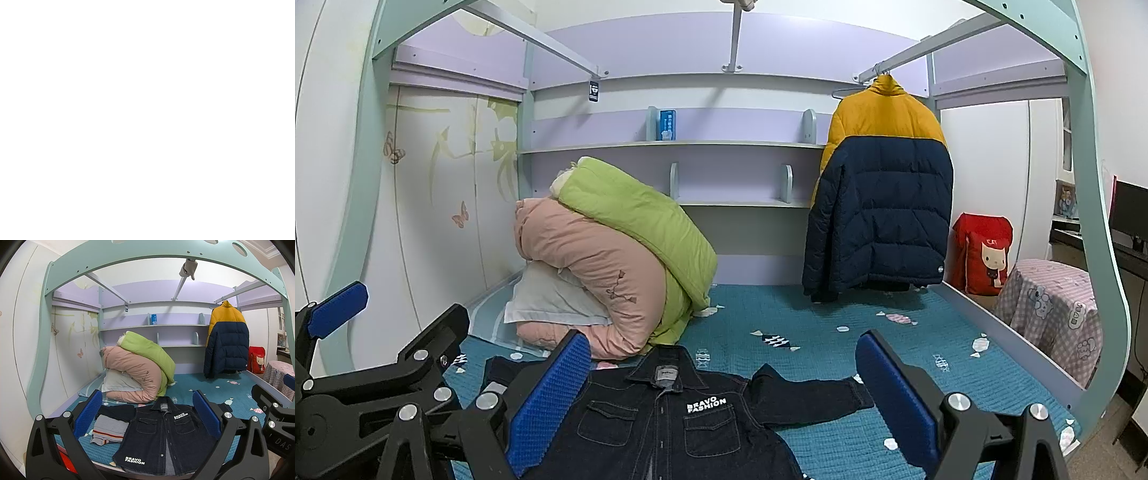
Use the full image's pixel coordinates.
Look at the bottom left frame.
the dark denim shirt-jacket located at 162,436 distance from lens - 54 centimeters
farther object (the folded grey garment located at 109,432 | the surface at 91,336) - The surface at 91,336
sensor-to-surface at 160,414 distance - 72 centimeters
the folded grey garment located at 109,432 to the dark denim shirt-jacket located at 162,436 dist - 31 centimeters
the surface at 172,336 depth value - 131 centimeters
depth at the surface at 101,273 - 120 centimeters
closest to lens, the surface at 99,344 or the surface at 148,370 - The surface at 148,370
